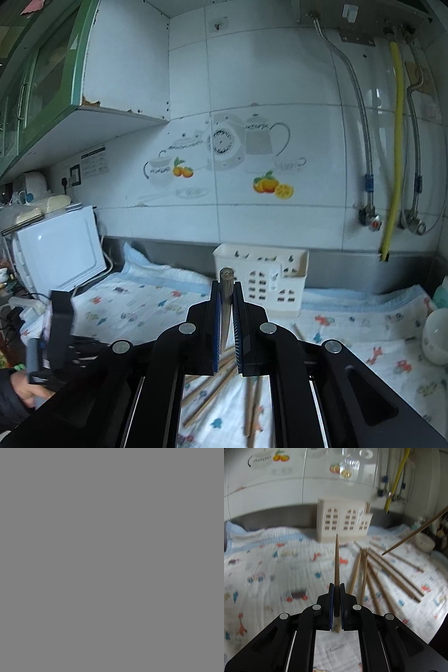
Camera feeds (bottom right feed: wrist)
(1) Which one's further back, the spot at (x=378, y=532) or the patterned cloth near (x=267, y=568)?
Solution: It's the spot at (x=378, y=532).
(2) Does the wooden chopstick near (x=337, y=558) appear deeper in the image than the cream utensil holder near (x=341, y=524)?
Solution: Nope
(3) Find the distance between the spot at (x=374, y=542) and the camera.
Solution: Around 0.398 metres.
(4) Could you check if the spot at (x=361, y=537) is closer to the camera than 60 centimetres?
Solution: Yep
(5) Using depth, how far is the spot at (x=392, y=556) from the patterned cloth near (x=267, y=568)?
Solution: Close to 0.387 metres.
